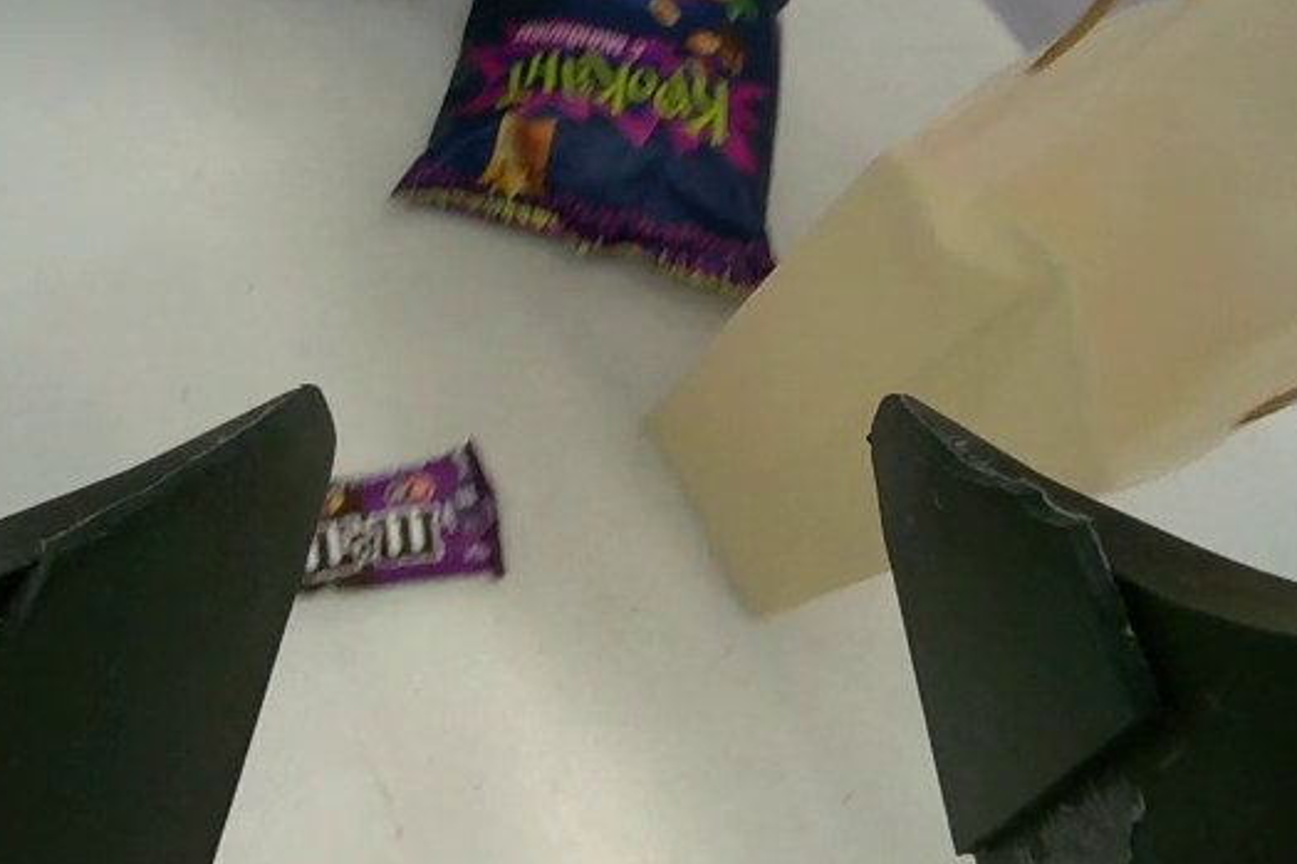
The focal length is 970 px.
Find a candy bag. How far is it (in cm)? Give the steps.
Position in the image: (610, 107)
Edges: (464, 37), (776, 127)
Apparent size = √((776 − 464)² + (127 − 37)²) = 325 px
Actual size ≈ 17.1 cm
Depth = focal length × actual size / apparent size = 970 × 17.1 / 325 = 51.0 cm
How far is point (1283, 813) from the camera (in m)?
0.060
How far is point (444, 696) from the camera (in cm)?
41.1
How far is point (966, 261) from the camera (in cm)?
25.8
